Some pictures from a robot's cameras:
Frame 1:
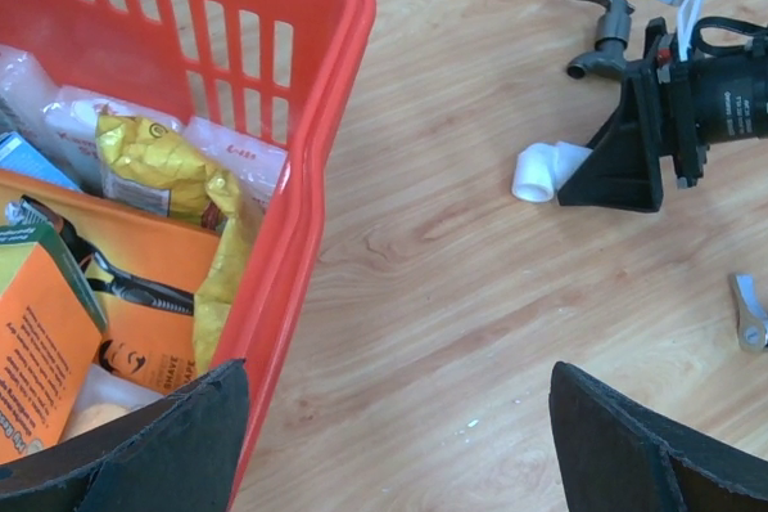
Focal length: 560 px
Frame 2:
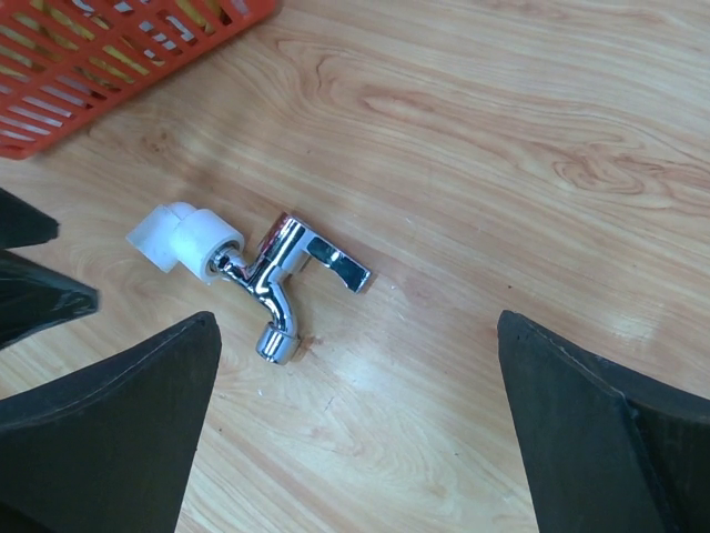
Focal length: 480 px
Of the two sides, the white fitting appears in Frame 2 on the left.
